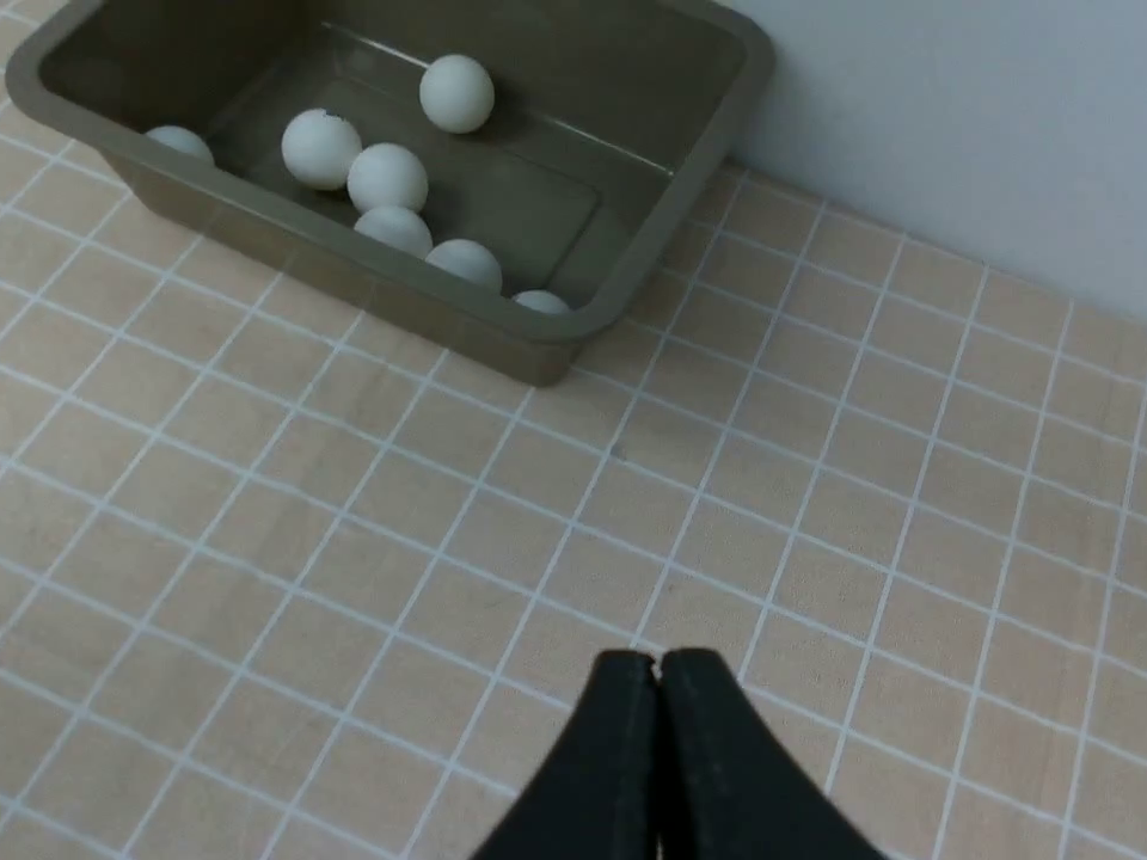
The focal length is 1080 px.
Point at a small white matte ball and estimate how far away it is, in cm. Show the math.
Pixel: (479, 260)
Edges: (438, 246), (501, 275)
Size in pixels = sqrt((501 - 438)^2 + (275 - 246)^2) = 69 px
Physical size: about 3.3 cm
Depth = focal length * physical size / size in pixels = 1080 * 3.3 / 69 = 51.7 cm
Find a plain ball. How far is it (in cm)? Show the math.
Pixel: (388, 177)
Edges: (348, 179), (426, 176)
Size in pixels = sqrt((426 - 348)^2 + (179 - 176)^2) = 78 px
Physical size: about 4.0 cm
Depth = focal length * physical size / size in pixels = 1080 * 4.0 / 78 = 55.4 cm
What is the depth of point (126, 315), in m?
0.53
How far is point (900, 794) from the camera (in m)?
0.45
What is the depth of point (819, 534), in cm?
50.6
